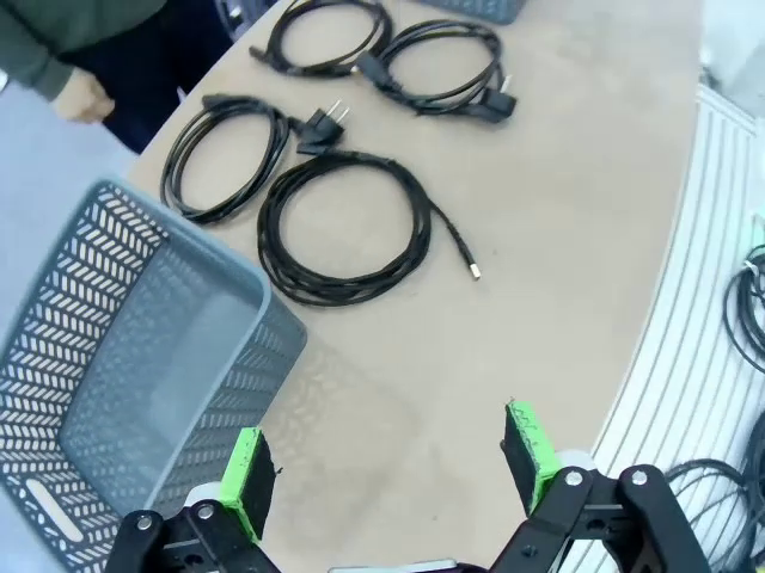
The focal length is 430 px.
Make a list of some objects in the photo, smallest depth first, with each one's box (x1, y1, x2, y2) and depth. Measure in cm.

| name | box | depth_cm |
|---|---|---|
| gray plastic basket | [0, 180, 306, 573] | 39.6 |
| coiled black power cable | [258, 150, 481, 307] | 39.8 |
| coiled black power cable | [356, 19, 516, 123] | 40.5 |
| coiled black power cable | [160, 94, 293, 224] | 46.1 |
| coiled black power cable | [723, 246, 765, 374] | 46.9 |
| coiled black power cable | [250, 0, 393, 78] | 47.1 |

